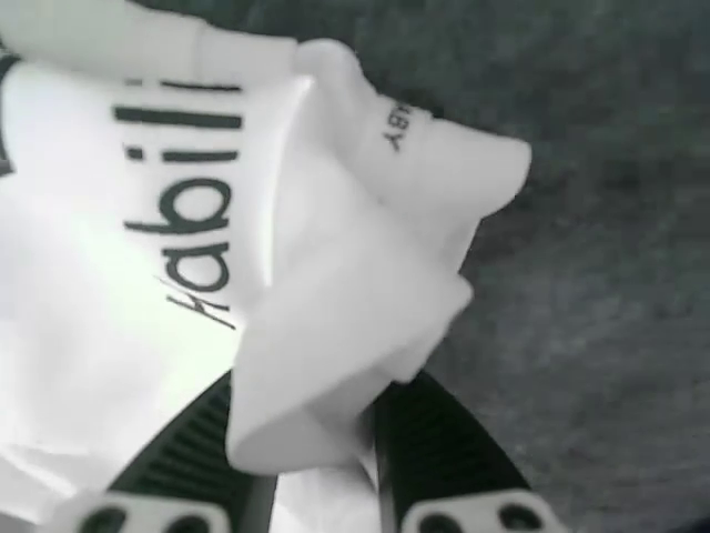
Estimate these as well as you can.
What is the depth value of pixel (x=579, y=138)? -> ~4.7 in
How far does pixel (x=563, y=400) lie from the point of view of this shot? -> ~6.6 in
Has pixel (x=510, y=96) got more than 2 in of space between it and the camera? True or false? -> true
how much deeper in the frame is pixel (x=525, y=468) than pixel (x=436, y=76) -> ~2.9 in
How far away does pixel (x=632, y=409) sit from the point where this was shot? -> ~6.6 in
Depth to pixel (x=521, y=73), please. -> ~4.4 in
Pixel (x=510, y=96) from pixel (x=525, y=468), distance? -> ~5.5 in
